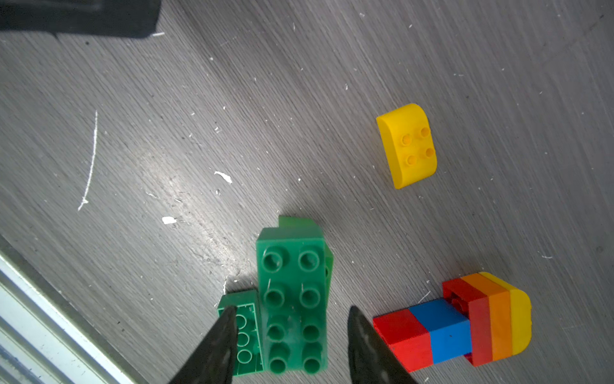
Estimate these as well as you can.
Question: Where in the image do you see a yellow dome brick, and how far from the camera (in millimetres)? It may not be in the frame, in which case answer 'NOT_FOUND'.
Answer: (407, 146), 173 mm

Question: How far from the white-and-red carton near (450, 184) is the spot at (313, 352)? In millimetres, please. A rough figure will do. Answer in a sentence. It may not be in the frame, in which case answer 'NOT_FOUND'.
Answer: NOT_FOUND

